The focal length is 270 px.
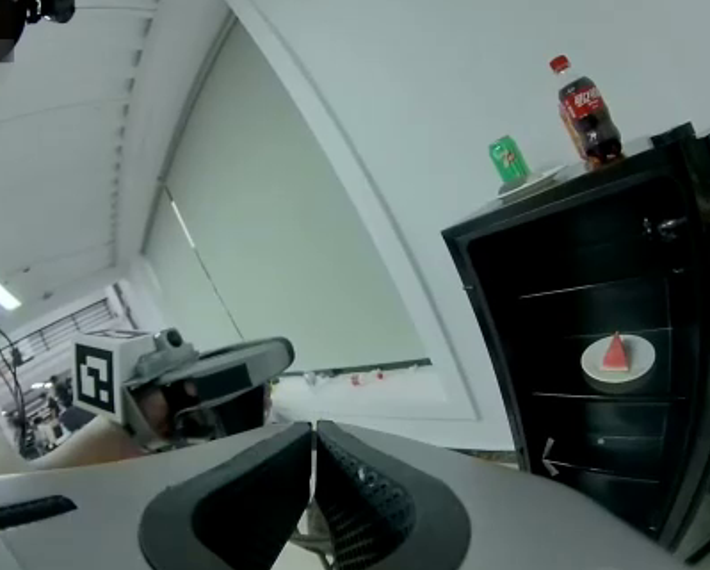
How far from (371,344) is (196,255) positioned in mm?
1701

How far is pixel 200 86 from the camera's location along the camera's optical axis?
52.21 inches

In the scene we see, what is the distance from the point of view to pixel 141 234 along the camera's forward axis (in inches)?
104.02

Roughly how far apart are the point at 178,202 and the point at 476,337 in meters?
2.351

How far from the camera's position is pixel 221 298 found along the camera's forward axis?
2.036 meters

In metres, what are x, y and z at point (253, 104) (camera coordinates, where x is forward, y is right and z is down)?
(1.176, -0.491, -0.942)

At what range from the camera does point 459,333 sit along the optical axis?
2.947 ft

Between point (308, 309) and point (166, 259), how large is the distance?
84.77 inches

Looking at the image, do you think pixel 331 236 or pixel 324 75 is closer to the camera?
pixel 324 75

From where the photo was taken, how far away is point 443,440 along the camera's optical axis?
3.628 ft

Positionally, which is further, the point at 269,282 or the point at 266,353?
the point at 269,282

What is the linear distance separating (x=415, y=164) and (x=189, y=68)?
5.291ft

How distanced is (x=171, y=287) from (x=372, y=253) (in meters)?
2.738

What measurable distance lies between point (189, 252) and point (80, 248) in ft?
6.102

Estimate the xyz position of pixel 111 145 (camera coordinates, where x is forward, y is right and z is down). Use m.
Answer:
(1.555, -1.978, -1.216)

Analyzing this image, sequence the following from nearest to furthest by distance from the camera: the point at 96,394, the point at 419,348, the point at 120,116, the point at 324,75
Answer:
the point at 96,394, the point at 324,75, the point at 419,348, the point at 120,116

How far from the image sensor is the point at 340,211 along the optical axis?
114.0 cm

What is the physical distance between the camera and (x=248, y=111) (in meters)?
1.213

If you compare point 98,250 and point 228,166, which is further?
point 98,250

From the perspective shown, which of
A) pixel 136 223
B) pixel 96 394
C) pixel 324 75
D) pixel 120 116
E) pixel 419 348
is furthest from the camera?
pixel 136 223

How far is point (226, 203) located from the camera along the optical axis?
1566 millimetres

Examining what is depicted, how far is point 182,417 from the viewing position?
0.565ft

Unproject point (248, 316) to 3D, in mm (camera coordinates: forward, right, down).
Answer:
(1897, -796, 234)
